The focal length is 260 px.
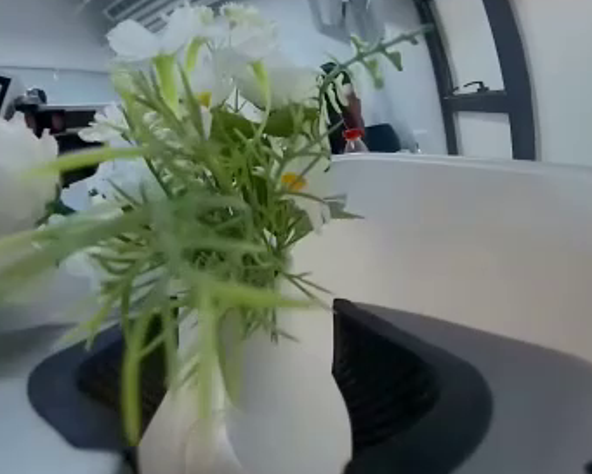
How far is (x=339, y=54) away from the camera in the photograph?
2.40 meters

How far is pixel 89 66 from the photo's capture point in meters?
2.04

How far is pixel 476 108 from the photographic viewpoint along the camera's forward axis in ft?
4.25

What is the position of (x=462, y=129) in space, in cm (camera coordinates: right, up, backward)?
(116.5, 67.0, -158.4)

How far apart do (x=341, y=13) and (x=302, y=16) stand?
1.894 ft

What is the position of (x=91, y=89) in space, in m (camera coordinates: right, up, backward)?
(-2.375, 1.628, -2.153)

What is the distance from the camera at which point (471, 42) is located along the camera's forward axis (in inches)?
42.87

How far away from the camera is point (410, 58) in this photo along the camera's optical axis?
1.55m

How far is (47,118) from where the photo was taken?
176 millimetres

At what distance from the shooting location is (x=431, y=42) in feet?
4.71

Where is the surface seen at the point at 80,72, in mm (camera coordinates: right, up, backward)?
(-2422, 1768, -1959)

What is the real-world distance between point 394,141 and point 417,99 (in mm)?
386

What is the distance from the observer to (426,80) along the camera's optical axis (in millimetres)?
1598

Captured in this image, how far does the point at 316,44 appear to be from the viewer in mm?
2372
